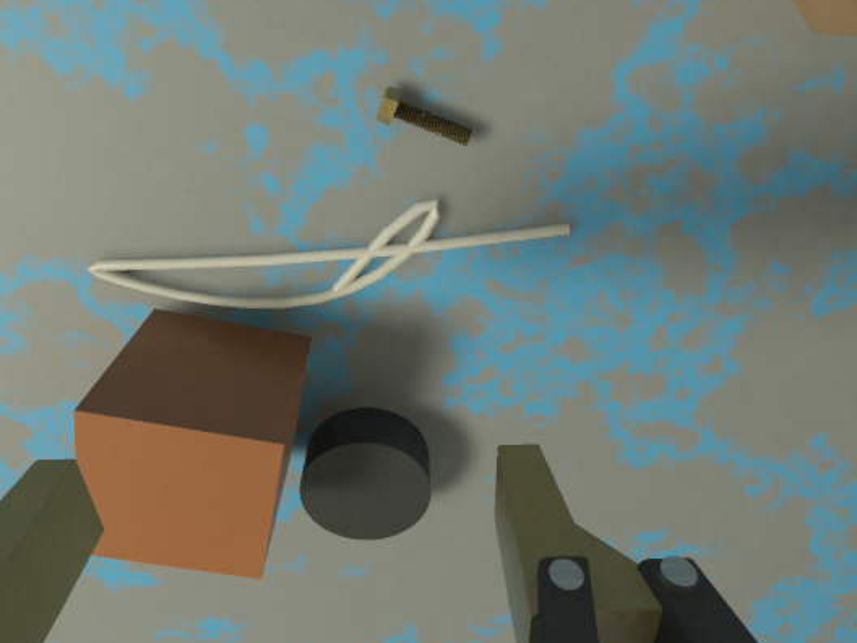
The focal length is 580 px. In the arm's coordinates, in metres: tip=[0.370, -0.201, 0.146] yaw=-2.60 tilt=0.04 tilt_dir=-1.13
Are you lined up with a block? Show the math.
Block: at (192, 442)
Where the gripper would land: (341, 262)
Offset right in the image ~ -0.040 m
Offset up in the image ~ -0.028 m
Image right, in the arm's axes = (cos(yaw), sin(yaw)) = (cos(-2.60), sin(-2.60)) = (-0.857, -0.516)
Image up, in the arm's axes = (-sin(yaw), cos(yaw)) = (0.516, -0.857)
Move = offset right * image right + offset up * image up = -0.040 * (-0.857, -0.516) + (-0.028) * (0.516, -0.857) = (0.020, 0.045) m
Goal = tip + move = (0.370, -0.201) + (0.020, 0.045) = (0.390, -0.156) m
Distance to move = sqrt(0.020**2 + 0.045**2) = 0.049 m
Lined up (within 0.02 m)? 0.049 >= 0.02, so no
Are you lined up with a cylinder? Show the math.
Cylinder: at (366, 474)
Where the gripper would land: (341, 262)
Offset right in the image ~ 0.004 m
Offset up in the image ~ -0.079 m
Image right, in the arm's axes = (cos(yaw), sin(yaw)) = (cos(-2.60), sin(-2.60)) = (-0.857, -0.516)
Image up, in the arm's axes = (-sin(yaw), cos(yaw)) = (0.516, -0.857)
Move = offset right * image right + offset up * image up = 0.004 * (-0.857, -0.516) + (-0.079) * (0.516, -0.857) = (-0.044, 0.066) m
Goal = tip + move = (0.370, -0.201) + (-0.044, 0.066) = (0.326, -0.135) m
Distance to move = sqrt((-0.044)**2 + 0.066**2) = 0.079 m
Lined up (within 0.02 m)? 0.079 >= 0.02, so no
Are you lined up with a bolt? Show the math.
Bolt: at (421, 119)
Where the gripper would land: (341, 262)
Offset right in the image ~ 0.029 m
Offset up in the image ~ 0.049 m
Image right, in the arm's axes = (cos(yaw), sin(yaw)) = (cos(-2.60), sin(-2.60)) = (-0.857, -0.516)
Image up, in the arm's axes = (-sin(yaw), cos(yaw)) = (0.516, -0.857)
Move = offset right * image right + offset up * image up = 0.029 * (-0.857, -0.516) + 0.049 * (0.516, -0.857) = (0.000, -0.057) m
Goal = tip + move = (0.370, -0.201) + (0.000, -0.057) = (0.370, -0.258) m
Distance to move = sqrt(0.000**2 + (-0.057)**2) = 0.057 m
Lined up (within 0.02 m)? 0.057 >= 0.02, so no
